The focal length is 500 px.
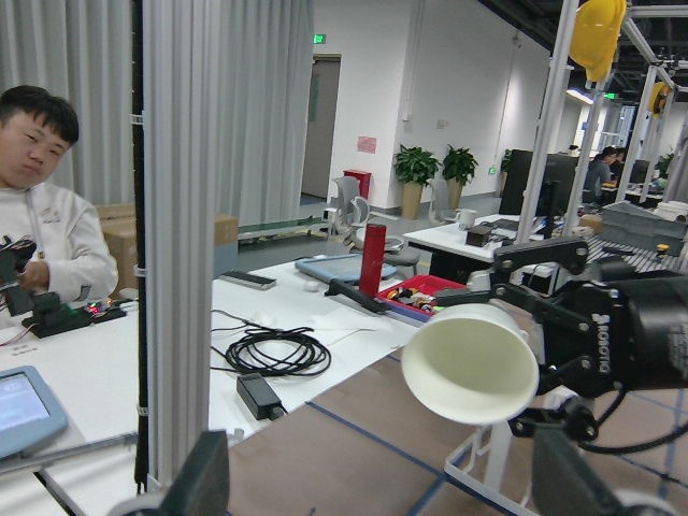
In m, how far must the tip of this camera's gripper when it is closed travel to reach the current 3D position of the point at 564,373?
0.256

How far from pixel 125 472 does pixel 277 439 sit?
0.732 ft

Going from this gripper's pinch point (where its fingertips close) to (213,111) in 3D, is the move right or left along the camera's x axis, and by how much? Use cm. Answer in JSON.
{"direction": "left", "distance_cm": 14.1}

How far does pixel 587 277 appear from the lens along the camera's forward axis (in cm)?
36.0

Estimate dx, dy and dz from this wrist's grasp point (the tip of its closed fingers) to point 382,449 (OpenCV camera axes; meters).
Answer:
(0.037, 0.209, 0.539)

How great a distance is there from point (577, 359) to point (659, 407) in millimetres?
701

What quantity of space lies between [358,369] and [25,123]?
1068 mm

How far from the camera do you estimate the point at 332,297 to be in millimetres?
1463

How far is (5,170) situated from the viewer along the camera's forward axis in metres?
1.314

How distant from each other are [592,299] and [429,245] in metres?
1.982

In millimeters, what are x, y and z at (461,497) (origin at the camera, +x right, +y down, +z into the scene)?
(145, 299, 628)

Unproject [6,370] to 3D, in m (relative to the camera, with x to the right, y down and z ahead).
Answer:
(-0.577, 0.188, 0.844)

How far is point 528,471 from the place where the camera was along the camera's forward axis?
0.689 metres

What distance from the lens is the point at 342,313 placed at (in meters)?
1.355

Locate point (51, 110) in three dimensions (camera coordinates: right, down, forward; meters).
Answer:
(-0.795, -0.404, 1.338)

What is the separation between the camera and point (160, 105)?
435 mm

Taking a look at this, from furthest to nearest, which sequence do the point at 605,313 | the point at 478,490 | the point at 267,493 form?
the point at 478,490, the point at 267,493, the point at 605,313

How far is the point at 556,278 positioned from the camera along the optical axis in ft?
1.274

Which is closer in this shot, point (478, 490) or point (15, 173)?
point (478, 490)

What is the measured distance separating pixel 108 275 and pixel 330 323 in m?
0.700

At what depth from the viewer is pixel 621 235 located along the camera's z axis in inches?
91.77

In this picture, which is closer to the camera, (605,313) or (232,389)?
(605,313)

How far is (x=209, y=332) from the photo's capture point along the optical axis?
0.545m

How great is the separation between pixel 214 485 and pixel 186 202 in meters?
0.387

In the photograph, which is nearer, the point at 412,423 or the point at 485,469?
the point at 485,469

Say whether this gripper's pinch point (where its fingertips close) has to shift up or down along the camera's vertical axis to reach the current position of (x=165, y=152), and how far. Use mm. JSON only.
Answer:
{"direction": "up", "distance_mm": 155}

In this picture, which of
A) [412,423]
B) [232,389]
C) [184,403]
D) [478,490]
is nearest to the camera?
[184,403]
